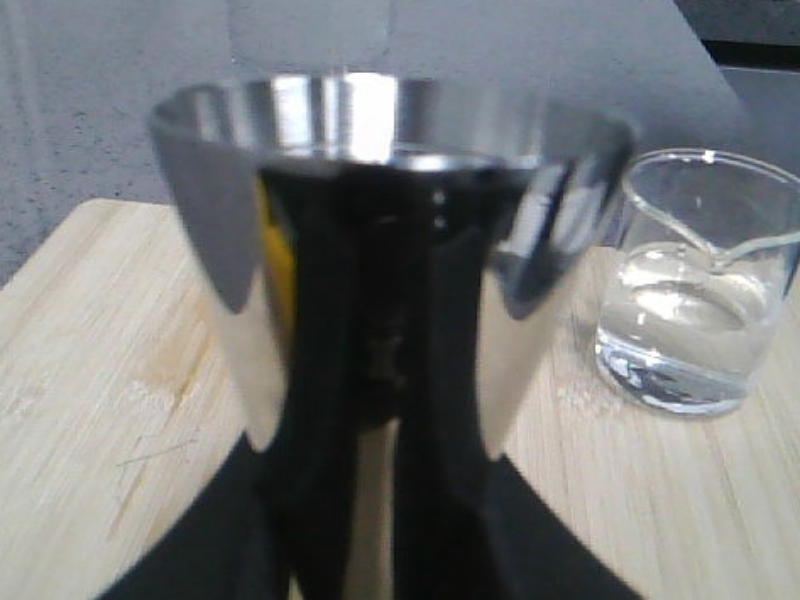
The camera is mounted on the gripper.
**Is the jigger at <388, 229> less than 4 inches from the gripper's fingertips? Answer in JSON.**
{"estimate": true}

